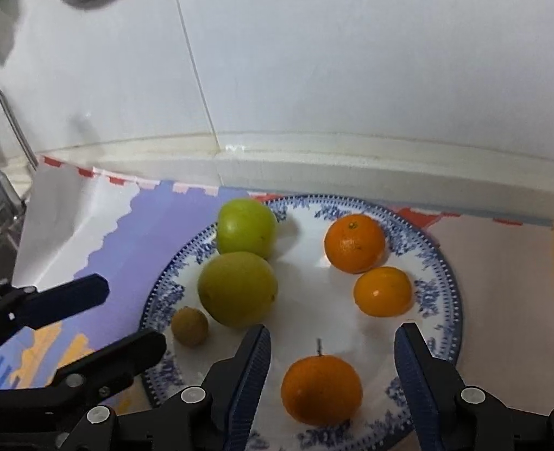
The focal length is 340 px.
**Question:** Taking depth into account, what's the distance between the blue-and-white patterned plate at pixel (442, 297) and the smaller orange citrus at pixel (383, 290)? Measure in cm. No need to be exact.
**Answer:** 4

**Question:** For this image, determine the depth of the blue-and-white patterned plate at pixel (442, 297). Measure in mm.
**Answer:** 186

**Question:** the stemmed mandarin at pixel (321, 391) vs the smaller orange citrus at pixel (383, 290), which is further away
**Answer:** smaller orange citrus

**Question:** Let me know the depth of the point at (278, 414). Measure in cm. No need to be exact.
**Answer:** 17

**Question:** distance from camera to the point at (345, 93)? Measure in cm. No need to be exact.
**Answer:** 24

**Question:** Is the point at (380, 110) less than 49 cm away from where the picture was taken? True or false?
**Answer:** True

